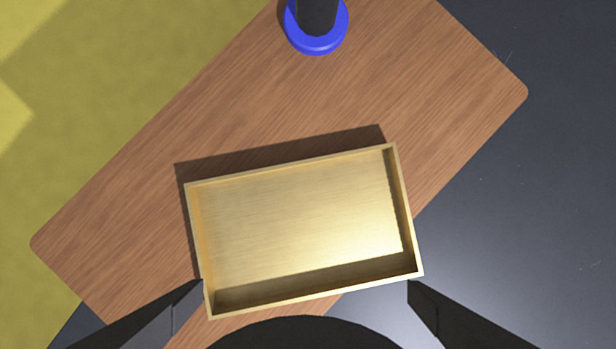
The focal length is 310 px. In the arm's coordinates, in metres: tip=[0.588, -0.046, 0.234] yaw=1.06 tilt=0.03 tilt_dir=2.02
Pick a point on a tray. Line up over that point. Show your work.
Tray: at (302, 230)
Where the gripper would land: (302, 224)
Error right in the image ≈ 0.000 m
Error up in the image ≈ -0.008 m
Image right, in the arm's axes = (cos(yaw), sin(yaw)) = (cos(1.06), sin(1.06)) = (0.489, 0.872)
Image up, in the arm's axes = (-sin(yaw), cos(yaw)) = (-0.872, 0.489)
Move = error right * image right + error up * image up = 0.000 * (0.489, 0.872) + (-0.008) * (-0.872, 0.489) = (0.007, -0.004) m
Goal = tip + move = (0.588, -0.046) + (0.007, -0.004) = (0.595, -0.050) m
Distance to move = sqrt(0.007^2 + (-0.004)^2) = 0.008 m
Lined up before moving (within 0.02 m)? 0.008 < 0.02, so yes
